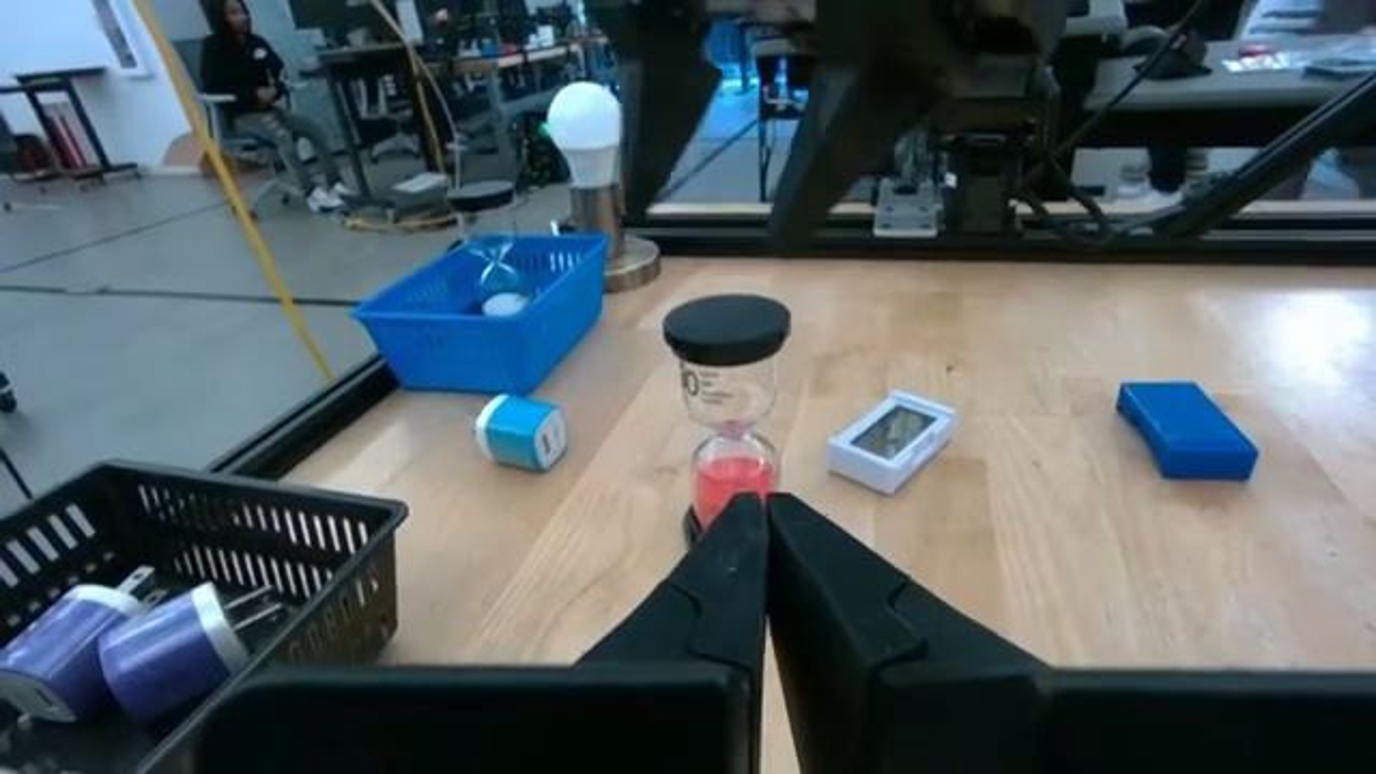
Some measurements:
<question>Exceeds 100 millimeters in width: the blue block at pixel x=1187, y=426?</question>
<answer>No.</answer>
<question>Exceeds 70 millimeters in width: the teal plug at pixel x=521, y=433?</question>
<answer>No.</answer>
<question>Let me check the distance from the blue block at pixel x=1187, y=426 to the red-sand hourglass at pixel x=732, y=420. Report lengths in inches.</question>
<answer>It's about 8.3 inches.</answer>
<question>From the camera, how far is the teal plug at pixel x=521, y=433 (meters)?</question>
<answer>Depth: 0.333 meters.</answer>
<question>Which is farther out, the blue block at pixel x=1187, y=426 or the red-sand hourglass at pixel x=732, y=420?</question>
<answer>The more distant is the blue block.</answer>
